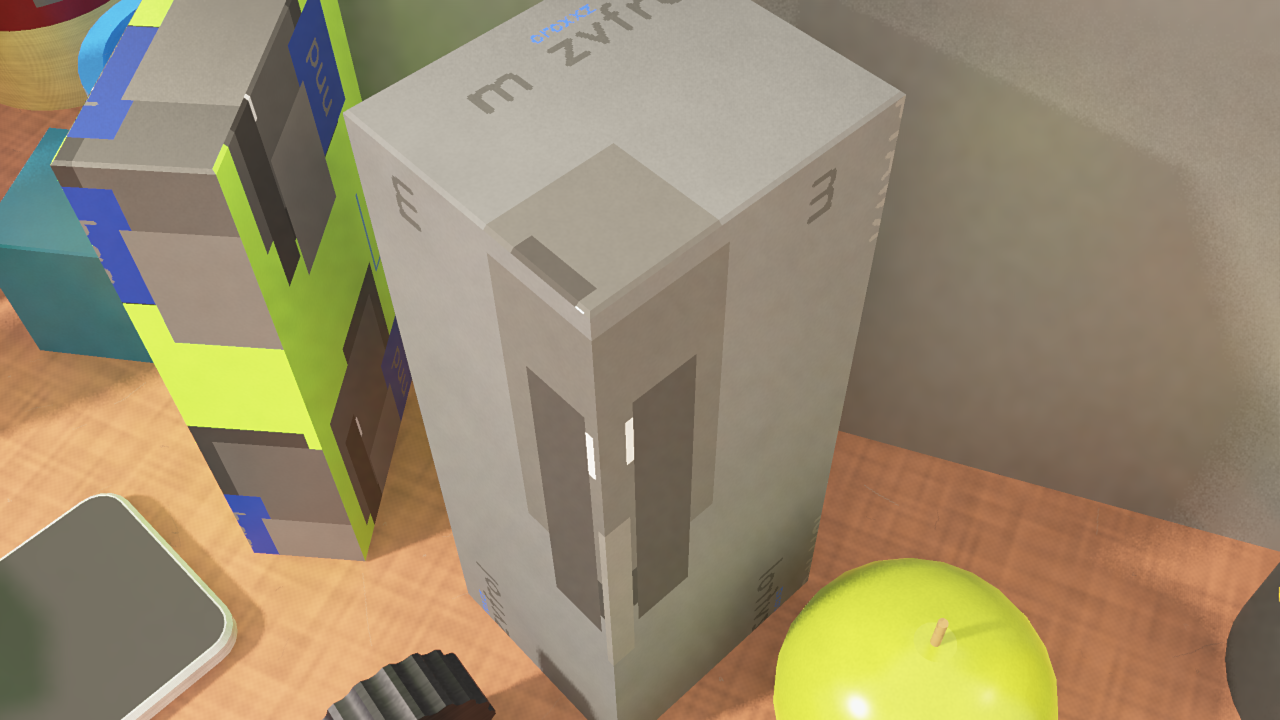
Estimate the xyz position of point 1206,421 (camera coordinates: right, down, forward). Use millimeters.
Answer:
(160, 17, 349)

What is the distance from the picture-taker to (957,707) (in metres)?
0.286

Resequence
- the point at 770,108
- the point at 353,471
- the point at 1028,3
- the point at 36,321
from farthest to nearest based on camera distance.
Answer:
the point at 36,321
the point at 353,471
the point at 1028,3
the point at 770,108

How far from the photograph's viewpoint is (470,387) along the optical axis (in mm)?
260

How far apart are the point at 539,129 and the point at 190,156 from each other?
8.3 centimetres

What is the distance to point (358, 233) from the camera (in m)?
0.353

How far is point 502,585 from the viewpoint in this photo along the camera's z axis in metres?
0.337

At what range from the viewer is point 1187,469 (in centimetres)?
36.7

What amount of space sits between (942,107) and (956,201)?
0.099ft

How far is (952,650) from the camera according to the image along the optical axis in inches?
11.51

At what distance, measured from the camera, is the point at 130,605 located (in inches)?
14.40

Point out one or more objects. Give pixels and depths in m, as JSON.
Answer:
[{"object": "box", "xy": [630, 318], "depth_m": 0.204}]

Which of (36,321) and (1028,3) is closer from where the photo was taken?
(1028,3)

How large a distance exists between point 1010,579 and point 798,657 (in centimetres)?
10.0

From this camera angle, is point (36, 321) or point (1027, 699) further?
point (36, 321)

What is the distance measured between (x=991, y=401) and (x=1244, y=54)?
13.8 cm

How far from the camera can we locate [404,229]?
0.774ft

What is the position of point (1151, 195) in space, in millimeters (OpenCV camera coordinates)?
(123, -40, 297)
